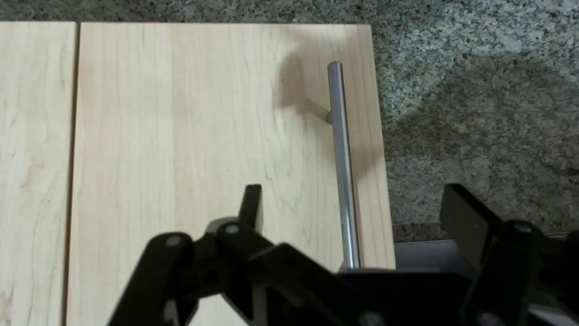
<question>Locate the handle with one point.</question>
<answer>(341, 136)</answer>
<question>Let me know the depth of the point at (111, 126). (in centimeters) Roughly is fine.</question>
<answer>About 26 cm.</answer>
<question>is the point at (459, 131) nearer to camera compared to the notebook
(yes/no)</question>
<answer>I don't see any notebook in this image.</answer>
